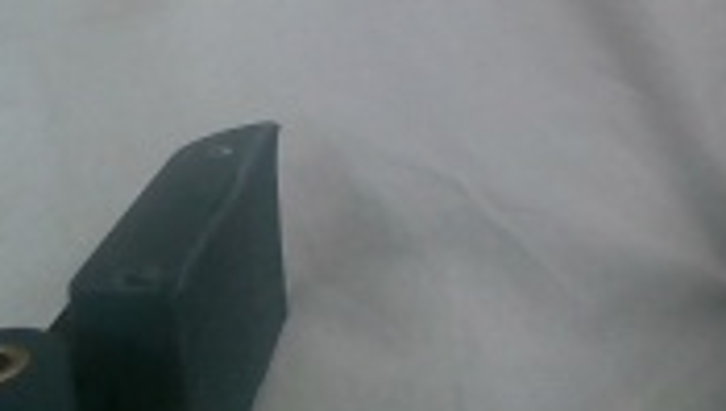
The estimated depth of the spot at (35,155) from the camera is 122 millimeters.
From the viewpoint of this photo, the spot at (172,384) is 71 millimeters away.
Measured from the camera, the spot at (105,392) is 71 millimeters away.
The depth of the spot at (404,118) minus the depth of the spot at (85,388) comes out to 48 millimeters.
